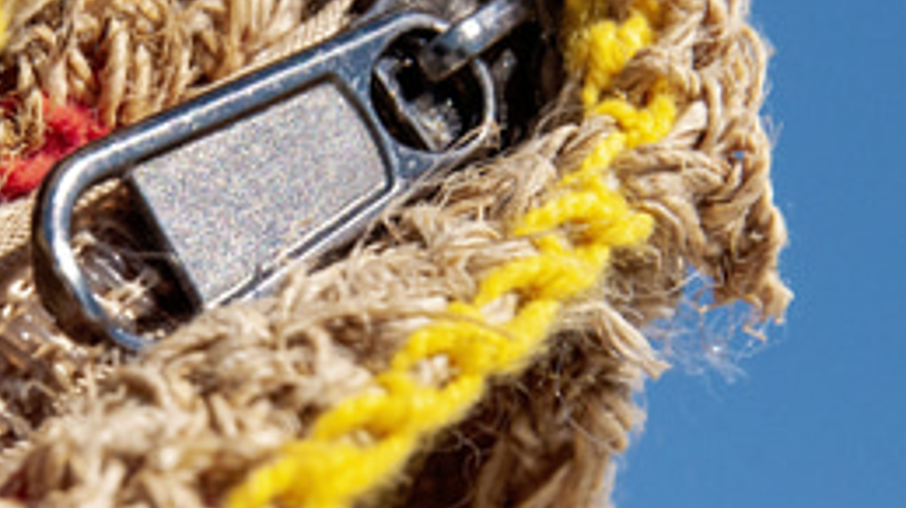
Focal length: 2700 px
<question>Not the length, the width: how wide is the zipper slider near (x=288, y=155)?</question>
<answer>Approx. 0.011 m</answer>
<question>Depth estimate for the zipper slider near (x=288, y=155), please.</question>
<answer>Approx. 0.156 m</answer>
